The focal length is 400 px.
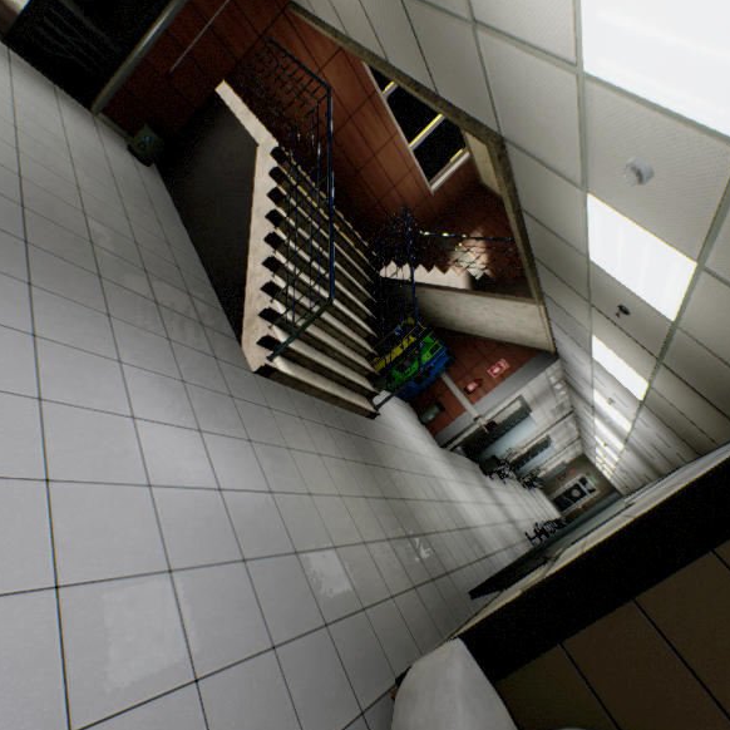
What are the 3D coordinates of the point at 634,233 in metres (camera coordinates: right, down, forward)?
(2.00, -0.97, 2.96)

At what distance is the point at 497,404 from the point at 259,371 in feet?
20.5

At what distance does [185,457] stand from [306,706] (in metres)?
1.58

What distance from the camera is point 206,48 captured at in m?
6.27

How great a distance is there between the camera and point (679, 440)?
5.65m

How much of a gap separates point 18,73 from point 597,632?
793 cm

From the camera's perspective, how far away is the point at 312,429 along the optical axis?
4.48m

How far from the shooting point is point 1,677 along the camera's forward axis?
4.26 feet

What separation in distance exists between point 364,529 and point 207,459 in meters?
1.75

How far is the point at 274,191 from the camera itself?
517 cm

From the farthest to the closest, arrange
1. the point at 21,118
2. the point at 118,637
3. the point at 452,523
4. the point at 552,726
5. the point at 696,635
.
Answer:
the point at 452,523
the point at 21,118
the point at 552,726
the point at 696,635
the point at 118,637

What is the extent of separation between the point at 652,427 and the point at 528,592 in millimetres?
5285

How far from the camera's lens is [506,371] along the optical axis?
29.5 ft

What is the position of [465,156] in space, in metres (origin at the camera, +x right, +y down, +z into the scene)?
(2.51, -5.16, 10.07)

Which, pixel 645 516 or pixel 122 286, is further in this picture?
pixel 122 286

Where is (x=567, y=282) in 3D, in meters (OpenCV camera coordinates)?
(2.49, -1.00, 4.89)

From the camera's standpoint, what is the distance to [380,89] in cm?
810

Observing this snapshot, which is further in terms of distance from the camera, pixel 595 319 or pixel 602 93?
pixel 595 319

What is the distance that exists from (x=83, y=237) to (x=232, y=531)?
2871 millimetres

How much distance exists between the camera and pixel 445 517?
236 inches

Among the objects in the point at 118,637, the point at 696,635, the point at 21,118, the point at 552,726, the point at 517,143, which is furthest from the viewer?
the point at 21,118

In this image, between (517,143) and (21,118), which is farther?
(21,118)

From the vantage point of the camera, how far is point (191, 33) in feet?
19.9
